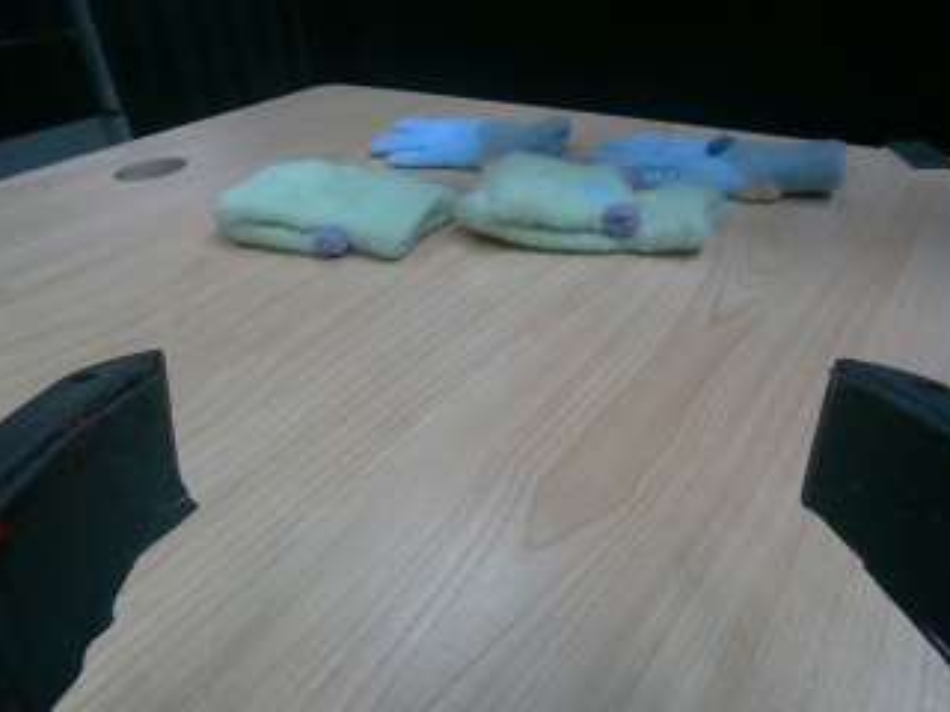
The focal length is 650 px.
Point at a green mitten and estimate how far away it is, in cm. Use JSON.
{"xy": [322, 209], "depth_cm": 31.2}
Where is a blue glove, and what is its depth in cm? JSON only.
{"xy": [755, 170], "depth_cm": 33.3}
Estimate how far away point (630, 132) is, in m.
0.446
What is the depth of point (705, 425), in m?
0.194
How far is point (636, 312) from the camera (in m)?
0.249
